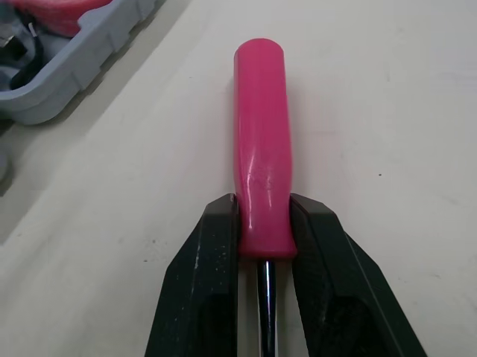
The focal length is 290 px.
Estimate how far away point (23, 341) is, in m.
0.09
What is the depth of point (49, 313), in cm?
8.9
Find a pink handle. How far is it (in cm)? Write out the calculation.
Pixel: (262, 160)
Opposite edges: (235, 150), (290, 147)
Size in pixels = √((290 − 235)² + (150 − 147)²) = 55 px
Physical size ≈ 1.8 cm
Depth = focal length × physical size / size in pixels = 290 × 1.8 / 55 = 9.5 cm
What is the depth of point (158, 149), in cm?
11.6
